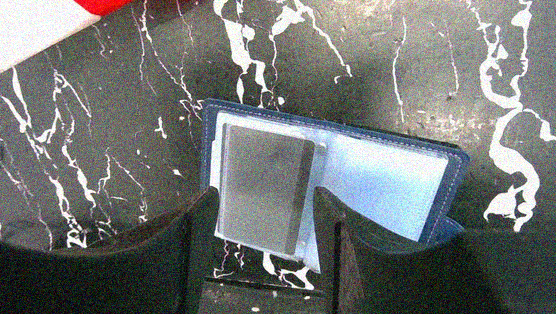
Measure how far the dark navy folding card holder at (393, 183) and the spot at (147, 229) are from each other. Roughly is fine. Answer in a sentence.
Taking depth into account, the dark navy folding card holder at (393, 183) and the spot at (147, 229) are 5 in apart.
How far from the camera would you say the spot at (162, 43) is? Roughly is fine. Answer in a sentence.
From the lens, the spot at (162, 43) is about 7 in away.
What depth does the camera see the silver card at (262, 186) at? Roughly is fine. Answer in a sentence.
The photo places the silver card at (262, 186) at a depth of 7 in.
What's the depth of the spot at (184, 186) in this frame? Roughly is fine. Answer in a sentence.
The camera sees the spot at (184, 186) at a depth of 9 in.
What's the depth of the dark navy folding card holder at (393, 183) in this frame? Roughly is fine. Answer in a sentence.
The photo places the dark navy folding card holder at (393, 183) at a depth of 6 in.
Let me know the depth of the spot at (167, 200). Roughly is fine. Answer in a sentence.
The camera is separated from the spot at (167, 200) by 9 in.
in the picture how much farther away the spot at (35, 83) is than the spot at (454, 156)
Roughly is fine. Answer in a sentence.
The camera's distance to the spot at (35, 83) is greater than its distance to the spot at (454, 156) by 3 in.
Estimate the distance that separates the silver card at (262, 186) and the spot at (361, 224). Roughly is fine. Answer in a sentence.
The Euclidean distance from the silver card at (262, 186) to the spot at (361, 224) measures 4 in.
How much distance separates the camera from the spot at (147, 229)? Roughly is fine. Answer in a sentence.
The estimated depth of the spot at (147, 229) from the camera is 3 in.
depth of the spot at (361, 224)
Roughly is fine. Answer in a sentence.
The camera is separated from the spot at (361, 224) by 4 in.
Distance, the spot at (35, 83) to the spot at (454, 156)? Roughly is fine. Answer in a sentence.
The distance of the spot at (35, 83) from the spot at (454, 156) is about 12 in.
